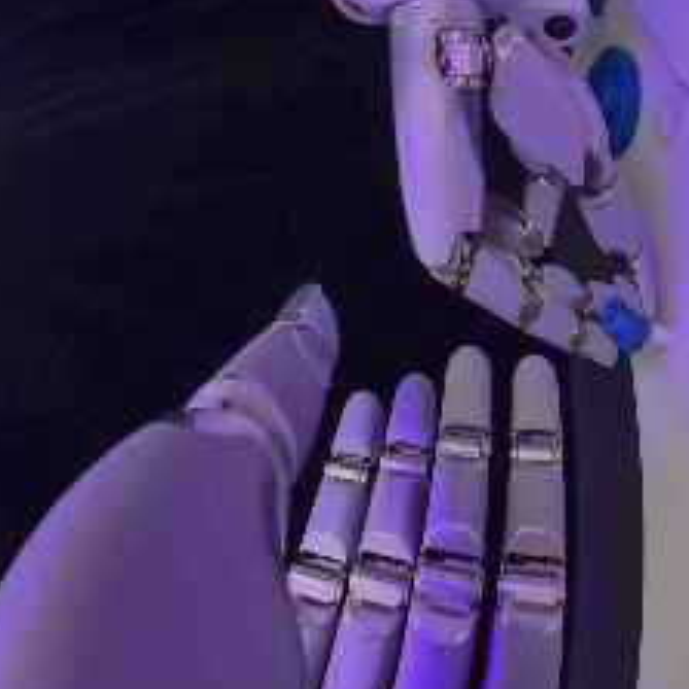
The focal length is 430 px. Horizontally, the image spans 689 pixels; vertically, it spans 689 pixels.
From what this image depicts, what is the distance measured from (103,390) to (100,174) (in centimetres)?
49.2

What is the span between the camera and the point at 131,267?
80.3cm

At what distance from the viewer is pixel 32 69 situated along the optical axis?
118.5 centimetres

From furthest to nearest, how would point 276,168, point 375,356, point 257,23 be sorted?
point 257,23, point 276,168, point 375,356

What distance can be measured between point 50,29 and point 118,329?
3.900 feet

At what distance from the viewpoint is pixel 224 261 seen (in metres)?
0.801

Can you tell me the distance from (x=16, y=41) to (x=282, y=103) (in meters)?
1.145

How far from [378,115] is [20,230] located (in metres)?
0.892

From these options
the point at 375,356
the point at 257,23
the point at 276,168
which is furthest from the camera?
the point at 257,23

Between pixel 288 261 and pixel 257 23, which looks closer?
pixel 288 261

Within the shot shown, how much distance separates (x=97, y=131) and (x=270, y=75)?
0.467m

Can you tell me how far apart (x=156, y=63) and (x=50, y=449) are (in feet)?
3.038

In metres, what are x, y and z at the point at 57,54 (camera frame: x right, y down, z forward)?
(-0.921, -0.905, 1.195)

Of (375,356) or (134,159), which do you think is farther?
(134,159)

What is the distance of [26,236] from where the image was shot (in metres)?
0.861

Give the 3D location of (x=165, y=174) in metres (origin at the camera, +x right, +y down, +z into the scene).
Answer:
(-0.383, -0.327, 0.900)

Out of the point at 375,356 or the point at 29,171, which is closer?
the point at 375,356

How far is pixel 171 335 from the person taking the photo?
2.425 ft

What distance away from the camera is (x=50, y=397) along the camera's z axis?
69.1cm

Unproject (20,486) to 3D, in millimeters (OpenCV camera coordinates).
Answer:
(-607, 190, 619)

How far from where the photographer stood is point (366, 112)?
954mm

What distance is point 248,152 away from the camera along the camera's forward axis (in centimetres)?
91.2

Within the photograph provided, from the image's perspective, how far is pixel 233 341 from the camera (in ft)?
2.390
